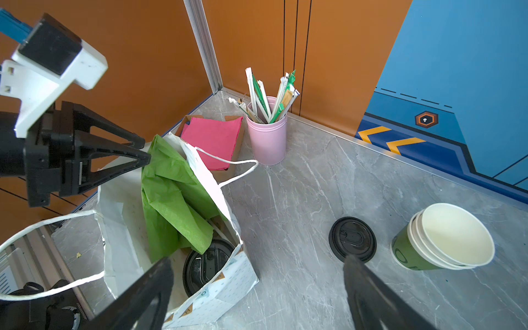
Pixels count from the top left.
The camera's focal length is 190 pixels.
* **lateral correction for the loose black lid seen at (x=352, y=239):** Right.
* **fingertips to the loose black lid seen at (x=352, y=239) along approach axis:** 20.8 cm.
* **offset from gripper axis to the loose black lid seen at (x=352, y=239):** Right by 19.9 cm, down by 22.4 cm.
